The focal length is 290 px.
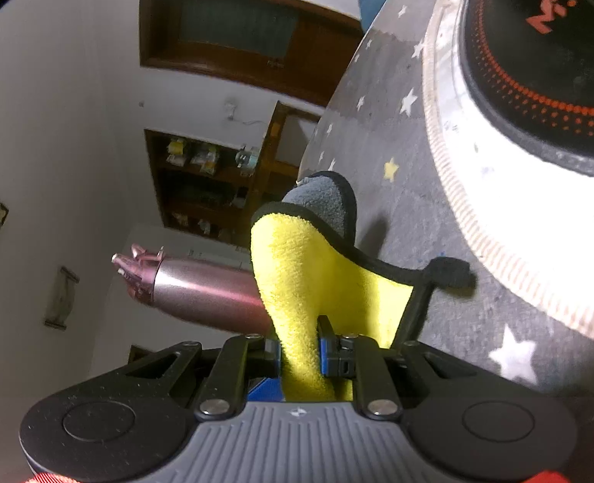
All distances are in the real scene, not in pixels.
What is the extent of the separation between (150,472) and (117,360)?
573.8 centimetres

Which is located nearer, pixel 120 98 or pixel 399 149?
pixel 399 149

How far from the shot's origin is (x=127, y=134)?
326.8 centimetres

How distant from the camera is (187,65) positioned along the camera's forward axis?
7.782 ft

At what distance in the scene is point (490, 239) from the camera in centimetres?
14.1

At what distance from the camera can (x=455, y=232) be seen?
0.174m

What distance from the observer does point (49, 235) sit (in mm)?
2707

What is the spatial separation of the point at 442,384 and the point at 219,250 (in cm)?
551.3

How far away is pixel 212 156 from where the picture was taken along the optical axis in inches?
148.45

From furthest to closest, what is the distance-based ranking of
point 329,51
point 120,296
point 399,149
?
point 120,296 → point 329,51 → point 399,149

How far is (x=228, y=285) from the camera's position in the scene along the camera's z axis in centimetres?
30.6

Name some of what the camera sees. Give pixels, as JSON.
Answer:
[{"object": "yellow cloth", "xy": [298, 280]}]

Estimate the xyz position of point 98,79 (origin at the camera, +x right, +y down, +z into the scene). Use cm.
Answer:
(-238.8, -201.5, 248.4)

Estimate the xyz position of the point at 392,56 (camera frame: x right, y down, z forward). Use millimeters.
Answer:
(145, -288, 364)

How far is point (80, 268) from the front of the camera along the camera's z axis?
3600 mm

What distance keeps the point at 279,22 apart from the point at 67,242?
12.509ft

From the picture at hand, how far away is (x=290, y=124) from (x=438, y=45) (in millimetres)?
2908
